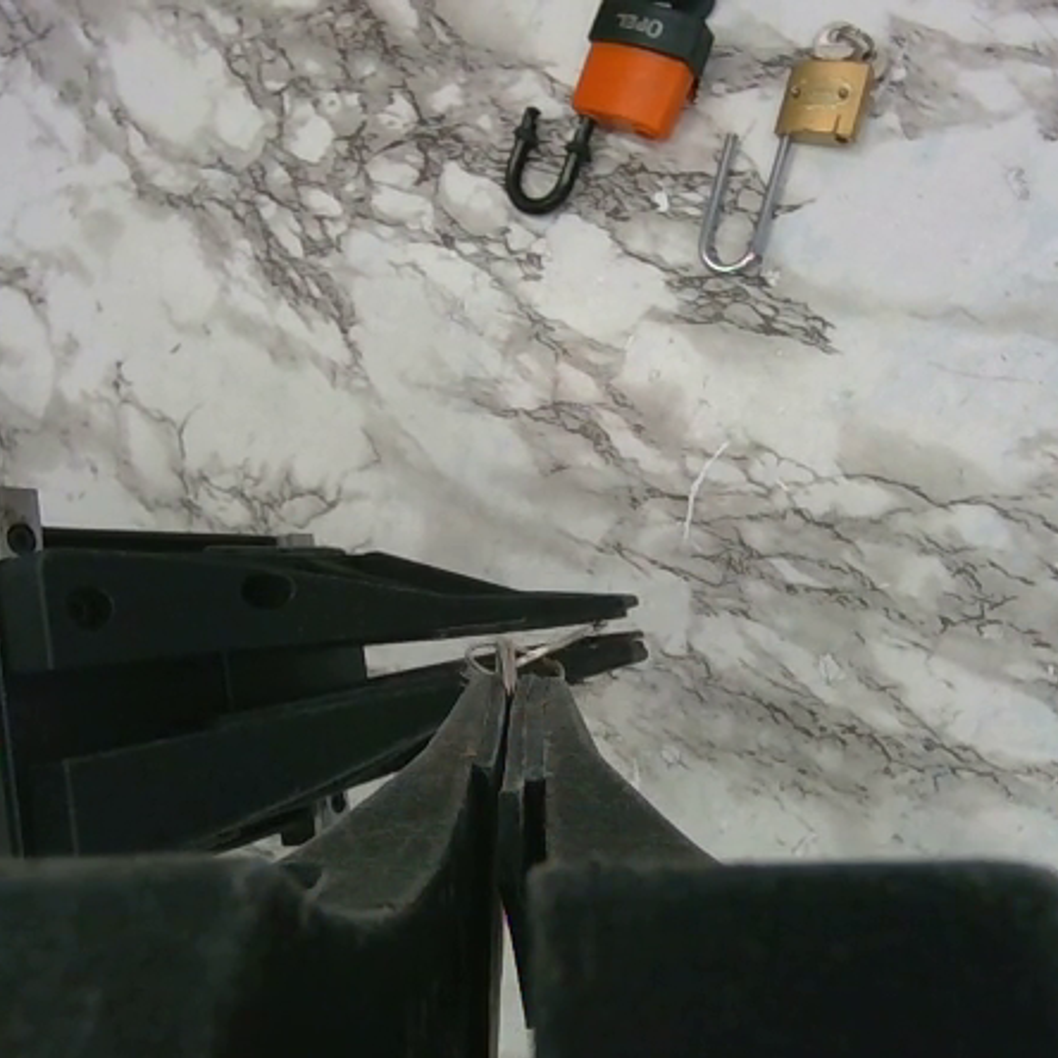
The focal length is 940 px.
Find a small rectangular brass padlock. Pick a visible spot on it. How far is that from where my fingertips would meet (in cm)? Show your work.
Where the fingertips would meet: at (516, 691), depth: about 14.9 cm
Small rectangular brass padlock: at (828, 94), depth: about 33.5 cm
Ahead = object depth - fingertip depth = 33.5 - 14.9 = 18.6 cm
Right of the fingertips: about 10.4 cm
Down from the fingertips: about -19.2 cm
Straight-line distance = sqrt(ahead^2 + right^2 + down^2) = sqrt(18.6^2 + 10.4^2 + (-19.2)^2) = 28.7 cm
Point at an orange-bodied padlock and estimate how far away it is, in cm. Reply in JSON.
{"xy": [646, 58], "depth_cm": 35.0}
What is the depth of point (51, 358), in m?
0.48
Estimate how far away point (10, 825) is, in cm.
16.0
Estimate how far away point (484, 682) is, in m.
0.14
